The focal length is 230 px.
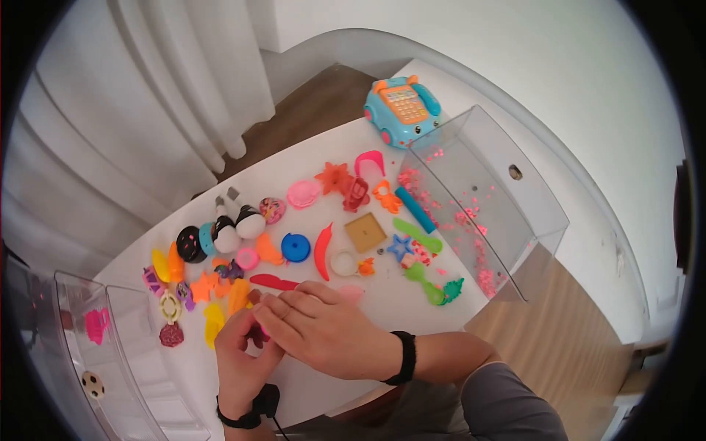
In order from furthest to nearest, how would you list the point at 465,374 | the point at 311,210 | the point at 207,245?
the point at 311,210
the point at 207,245
the point at 465,374

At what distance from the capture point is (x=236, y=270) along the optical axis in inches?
13.34

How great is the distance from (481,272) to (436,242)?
0.367ft

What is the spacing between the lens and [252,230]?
1.132 ft

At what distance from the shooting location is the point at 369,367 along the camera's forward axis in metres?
0.205

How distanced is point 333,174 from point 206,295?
325 mm

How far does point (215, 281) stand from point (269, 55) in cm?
154.0

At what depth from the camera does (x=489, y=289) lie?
13.96 inches

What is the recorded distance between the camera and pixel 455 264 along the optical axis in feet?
1.234

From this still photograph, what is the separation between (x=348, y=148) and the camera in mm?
444

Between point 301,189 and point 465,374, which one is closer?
point 465,374

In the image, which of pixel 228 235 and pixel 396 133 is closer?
pixel 228 235

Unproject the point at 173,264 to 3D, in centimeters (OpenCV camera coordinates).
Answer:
(-31.9, 8.6, 31.8)

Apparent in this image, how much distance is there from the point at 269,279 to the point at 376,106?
39.3 cm

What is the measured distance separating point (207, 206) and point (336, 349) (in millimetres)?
350

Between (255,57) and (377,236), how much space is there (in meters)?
0.809

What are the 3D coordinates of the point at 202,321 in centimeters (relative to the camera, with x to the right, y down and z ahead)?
(-25.1, 18.1, 30.2)

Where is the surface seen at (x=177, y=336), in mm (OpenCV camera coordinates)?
(-316, 221, 289)

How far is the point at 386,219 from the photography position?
39.6 centimetres

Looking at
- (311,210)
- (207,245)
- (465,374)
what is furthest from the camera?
(311,210)

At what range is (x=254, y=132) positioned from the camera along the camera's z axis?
1287 millimetres

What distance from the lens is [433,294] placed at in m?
0.353

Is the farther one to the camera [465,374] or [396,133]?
[396,133]
